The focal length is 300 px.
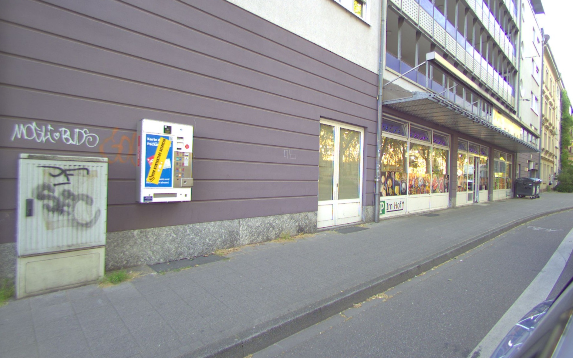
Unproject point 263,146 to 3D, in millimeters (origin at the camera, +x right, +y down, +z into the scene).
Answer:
(-413, -563, 5469)

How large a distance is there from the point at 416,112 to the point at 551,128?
35707mm

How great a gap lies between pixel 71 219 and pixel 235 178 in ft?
7.85

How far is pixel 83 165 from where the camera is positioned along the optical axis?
129 inches

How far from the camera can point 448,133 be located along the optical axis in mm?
12704

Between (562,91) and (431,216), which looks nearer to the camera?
(431,216)

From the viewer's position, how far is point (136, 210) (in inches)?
156

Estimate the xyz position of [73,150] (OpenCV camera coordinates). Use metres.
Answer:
(-2.48, -0.31, 3.48)

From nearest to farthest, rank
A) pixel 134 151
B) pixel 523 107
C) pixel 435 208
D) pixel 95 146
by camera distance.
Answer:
pixel 95 146, pixel 134 151, pixel 435 208, pixel 523 107

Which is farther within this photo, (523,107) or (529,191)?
(523,107)

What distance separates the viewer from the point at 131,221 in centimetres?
392

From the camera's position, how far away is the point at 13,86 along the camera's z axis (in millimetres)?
3087

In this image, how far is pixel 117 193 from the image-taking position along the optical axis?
381 centimetres

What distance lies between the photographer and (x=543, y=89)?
29.3m

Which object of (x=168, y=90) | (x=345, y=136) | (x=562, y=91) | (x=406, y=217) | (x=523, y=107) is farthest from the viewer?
(x=562, y=91)

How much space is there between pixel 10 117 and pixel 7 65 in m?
0.50

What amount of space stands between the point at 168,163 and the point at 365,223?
17.4ft

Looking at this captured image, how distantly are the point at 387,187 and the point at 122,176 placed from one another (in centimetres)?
718

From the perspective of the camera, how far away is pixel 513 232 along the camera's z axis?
8.35m

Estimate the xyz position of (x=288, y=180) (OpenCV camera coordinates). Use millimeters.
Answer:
(39, 32, 5908)

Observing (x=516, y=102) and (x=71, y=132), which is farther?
(x=516, y=102)

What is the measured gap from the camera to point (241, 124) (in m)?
5.10

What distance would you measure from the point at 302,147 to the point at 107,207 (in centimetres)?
366
